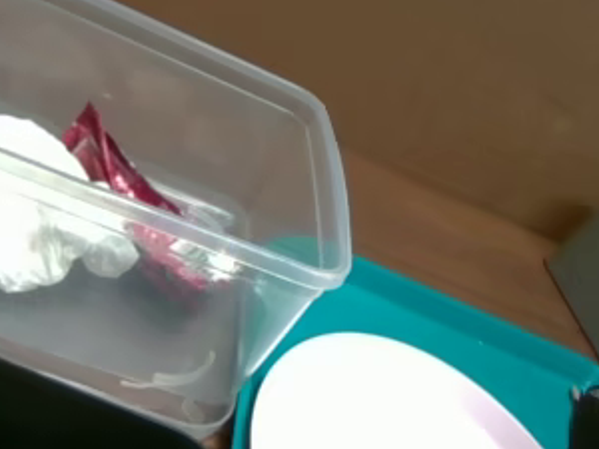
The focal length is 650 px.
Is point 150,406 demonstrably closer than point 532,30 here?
Yes

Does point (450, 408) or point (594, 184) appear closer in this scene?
point (450, 408)

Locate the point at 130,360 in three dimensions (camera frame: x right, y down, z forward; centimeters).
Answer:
(-7.5, 6.0, 28.9)

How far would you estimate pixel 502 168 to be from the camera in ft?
2.155

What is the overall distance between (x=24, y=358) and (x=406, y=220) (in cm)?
38.4

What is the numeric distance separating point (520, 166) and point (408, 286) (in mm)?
268

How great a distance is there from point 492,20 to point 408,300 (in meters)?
0.275

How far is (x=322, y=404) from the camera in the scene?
332mm

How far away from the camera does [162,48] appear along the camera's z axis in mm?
371

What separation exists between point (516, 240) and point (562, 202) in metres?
0.071

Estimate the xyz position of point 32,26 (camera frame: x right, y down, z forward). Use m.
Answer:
(-0.155, -0.114, 0.361)

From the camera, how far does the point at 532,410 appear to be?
433 mm

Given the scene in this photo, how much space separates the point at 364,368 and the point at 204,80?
0.188 m

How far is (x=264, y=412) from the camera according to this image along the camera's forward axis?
11.58 inches

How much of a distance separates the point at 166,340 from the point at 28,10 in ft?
0.691

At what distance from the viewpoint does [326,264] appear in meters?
0.262

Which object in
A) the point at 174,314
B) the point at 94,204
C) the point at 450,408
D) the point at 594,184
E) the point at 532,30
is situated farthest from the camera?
the point at 594,184

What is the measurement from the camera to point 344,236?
0.274 meters

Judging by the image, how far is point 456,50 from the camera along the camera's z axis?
58.5 cm

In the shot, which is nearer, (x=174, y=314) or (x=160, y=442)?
(x=160, y=442)

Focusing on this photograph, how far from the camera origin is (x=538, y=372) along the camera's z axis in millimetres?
474

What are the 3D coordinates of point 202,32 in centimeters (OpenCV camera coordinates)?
(-8.8, -17.3, 57.1)

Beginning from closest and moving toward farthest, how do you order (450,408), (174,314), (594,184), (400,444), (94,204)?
(94,204)
(174,314)
(400,444)
(450,408)
(594,184)
